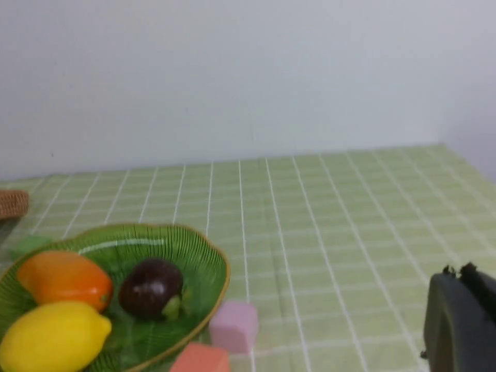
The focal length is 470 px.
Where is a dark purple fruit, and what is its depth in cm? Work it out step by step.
Location: (151, 290)
Edges: (146, 320), (155, 258)
Span in the image = sqrt((155 - 146)^2 + (320 - 258)^2) = 63 px
Physical span ≈ 5.9 cm
Distance = focal length * physical span / span in the image = 470 * 5.9 / 63 = 44.0 cm
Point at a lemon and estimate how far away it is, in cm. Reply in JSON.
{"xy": [54, 339], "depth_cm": 38.5}
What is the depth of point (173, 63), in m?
0.77
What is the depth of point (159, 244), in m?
0.57
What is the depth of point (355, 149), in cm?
89.2
